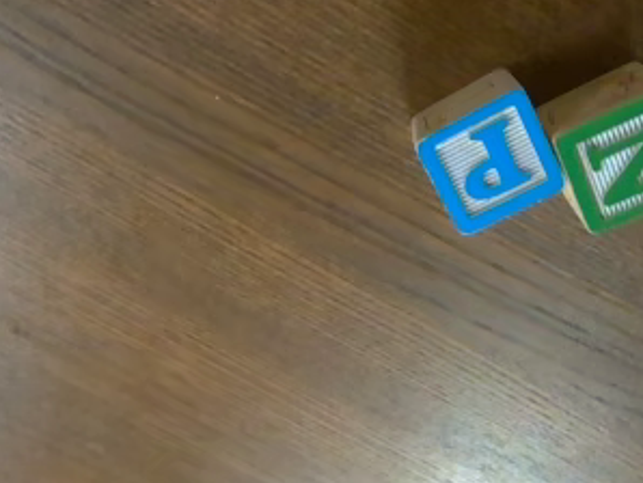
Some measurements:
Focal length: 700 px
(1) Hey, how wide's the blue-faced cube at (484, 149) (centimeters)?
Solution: About 2.9 centimeters.
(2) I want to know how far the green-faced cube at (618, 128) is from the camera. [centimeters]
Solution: Close to 17.3 centimeters.
